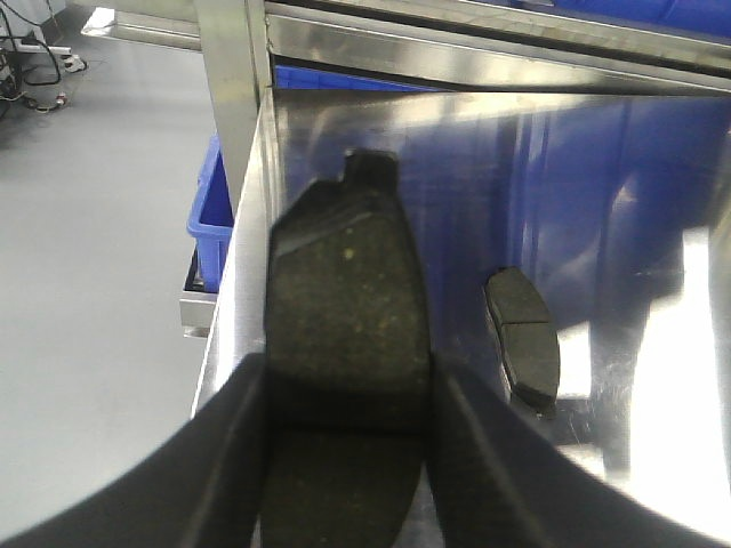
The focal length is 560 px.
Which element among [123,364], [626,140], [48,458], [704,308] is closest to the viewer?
[704,308]

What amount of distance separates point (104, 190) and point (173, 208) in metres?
0.212

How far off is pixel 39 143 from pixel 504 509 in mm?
1946

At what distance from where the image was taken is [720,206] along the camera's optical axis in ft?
1.566

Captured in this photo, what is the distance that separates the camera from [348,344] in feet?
0.341

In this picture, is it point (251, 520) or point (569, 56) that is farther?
point (569, 56)

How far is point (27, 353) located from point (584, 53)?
1.206m

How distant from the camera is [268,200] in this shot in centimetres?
45.9

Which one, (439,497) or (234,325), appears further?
(234,325)

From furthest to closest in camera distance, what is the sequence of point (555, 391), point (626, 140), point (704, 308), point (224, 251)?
point (224, 251), point (626, 140), point (704, 308), point (555, 391)

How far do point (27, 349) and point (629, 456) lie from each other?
1250 mm

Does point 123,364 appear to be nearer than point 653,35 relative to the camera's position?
No

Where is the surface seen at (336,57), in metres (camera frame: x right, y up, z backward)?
(-0.012, 0.186, -0.550)

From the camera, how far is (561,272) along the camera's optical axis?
0.413 meters

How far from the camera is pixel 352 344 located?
0.104 m

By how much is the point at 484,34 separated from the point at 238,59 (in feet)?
0.808

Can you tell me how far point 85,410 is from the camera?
113.4cm

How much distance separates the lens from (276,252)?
0.342 ft

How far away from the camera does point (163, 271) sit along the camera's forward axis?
139.7cm

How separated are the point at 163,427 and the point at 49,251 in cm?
60.3

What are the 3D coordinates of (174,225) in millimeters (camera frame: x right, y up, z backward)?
(-467, 60, -1510)

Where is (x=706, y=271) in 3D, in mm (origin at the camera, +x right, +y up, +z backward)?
(266, -17, -420)

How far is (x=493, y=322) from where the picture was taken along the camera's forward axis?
379 millimetres
